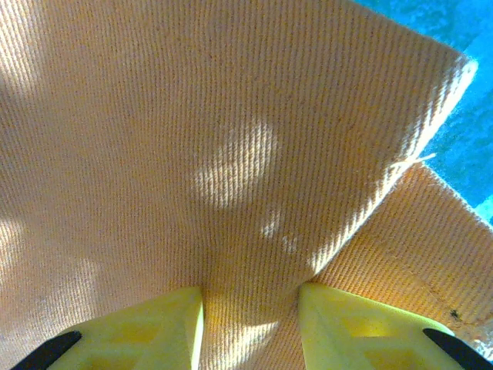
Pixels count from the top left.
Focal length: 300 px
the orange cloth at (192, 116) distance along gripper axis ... 0.007 m
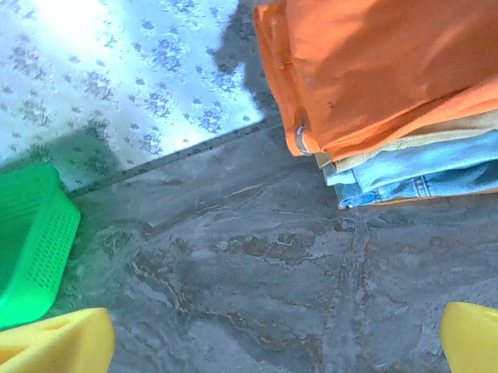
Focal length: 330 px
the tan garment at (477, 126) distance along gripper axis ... 0.226 m
